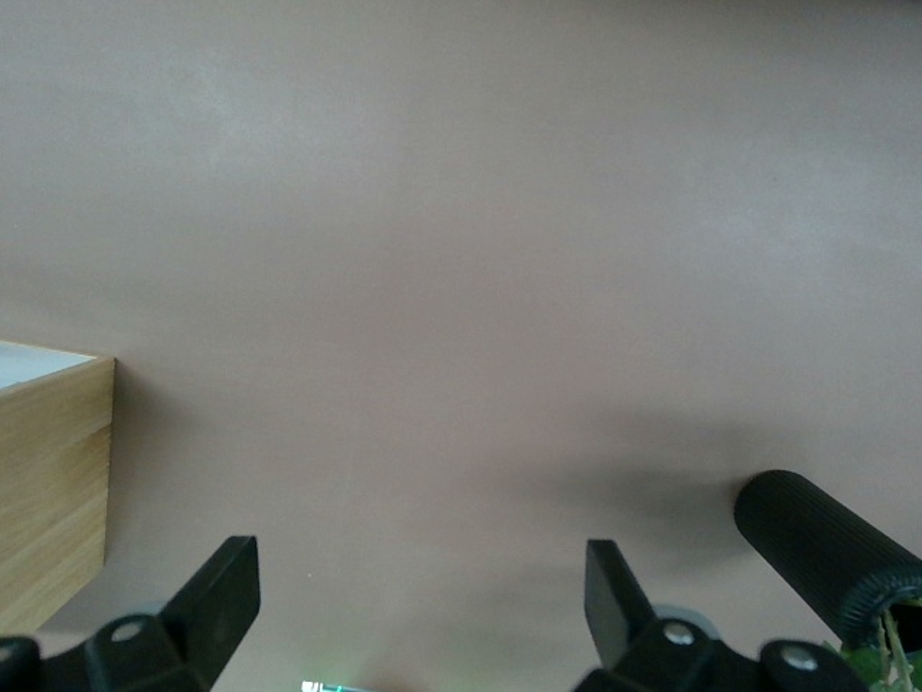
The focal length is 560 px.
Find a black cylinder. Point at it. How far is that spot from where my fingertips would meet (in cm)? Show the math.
Where the fingertips would meet: at (427, 551), depth ≈ 16.4 cm
Black cylinder: at (850, 573), depth ≈ 44.2 cm
Ahead = object depth − fingertip depth = 44.2 − 16.4 = 27.8 cm
Right of the fingertips ≈ 32.0 cm
Down from the fingertips ≈ 12.0 cm
Total distance = √(ahead² + right² + down²) = √(27.8² + 32.0² + 12.0²) = 44.1 cm
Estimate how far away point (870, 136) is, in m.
0.551
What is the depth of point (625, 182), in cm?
55.8
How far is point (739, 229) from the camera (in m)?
0.568
